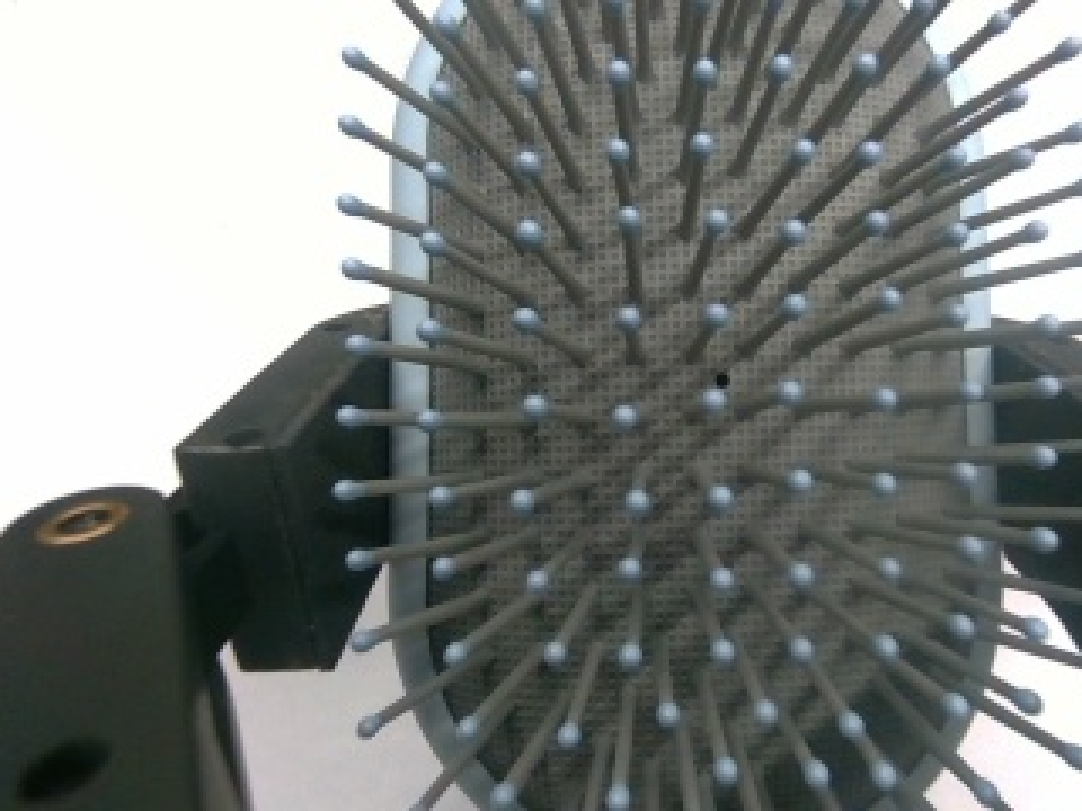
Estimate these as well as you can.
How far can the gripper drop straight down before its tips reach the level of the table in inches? 3.0 inches
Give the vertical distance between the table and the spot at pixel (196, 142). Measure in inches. 0.0 inches
